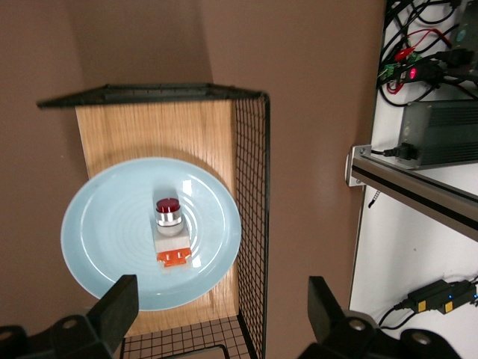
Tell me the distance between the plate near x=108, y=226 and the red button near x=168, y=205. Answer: ~6.9 cm
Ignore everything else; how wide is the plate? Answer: ~18.4 cm
